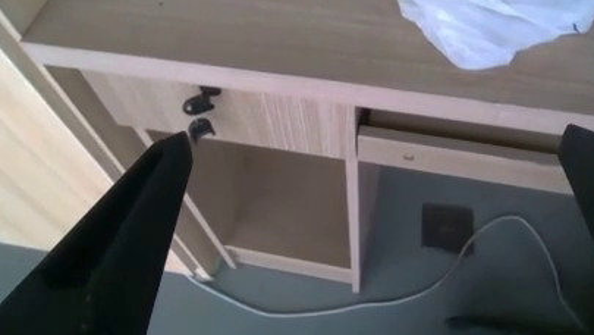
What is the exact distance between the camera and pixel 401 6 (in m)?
0.416

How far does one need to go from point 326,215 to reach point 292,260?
0.115 metres

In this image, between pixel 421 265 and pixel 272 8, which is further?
pixel 421 265

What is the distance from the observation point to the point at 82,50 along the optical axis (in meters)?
0.453

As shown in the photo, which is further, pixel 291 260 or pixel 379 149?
pixel 291 260

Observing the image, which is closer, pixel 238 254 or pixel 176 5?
pixel 176 5

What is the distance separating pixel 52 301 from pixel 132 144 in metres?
0.622

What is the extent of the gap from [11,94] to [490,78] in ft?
1.602

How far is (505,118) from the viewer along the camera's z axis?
1.285 feet

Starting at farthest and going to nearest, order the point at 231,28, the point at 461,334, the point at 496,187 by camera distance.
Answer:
the point at 496,187 > the point at 461,334 > the point at 231,28

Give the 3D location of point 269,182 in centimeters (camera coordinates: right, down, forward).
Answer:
(-5.9, 3.3, 102.8)

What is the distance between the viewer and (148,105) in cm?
53.1

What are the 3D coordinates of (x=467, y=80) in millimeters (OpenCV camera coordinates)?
(142, -73, 389)

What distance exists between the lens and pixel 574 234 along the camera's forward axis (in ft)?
3.340

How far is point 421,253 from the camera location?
1037mm

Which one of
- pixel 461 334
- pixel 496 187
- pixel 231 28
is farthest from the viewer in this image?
pixel 496 187

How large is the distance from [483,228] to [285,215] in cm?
44.9

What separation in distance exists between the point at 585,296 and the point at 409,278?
1.195 ft

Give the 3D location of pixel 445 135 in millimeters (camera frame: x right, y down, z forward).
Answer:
(155, -33, 490)

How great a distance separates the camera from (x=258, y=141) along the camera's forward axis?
54.3 centimetres

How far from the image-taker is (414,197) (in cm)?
110.5

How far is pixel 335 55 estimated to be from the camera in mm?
417

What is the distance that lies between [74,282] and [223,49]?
14.59 inches
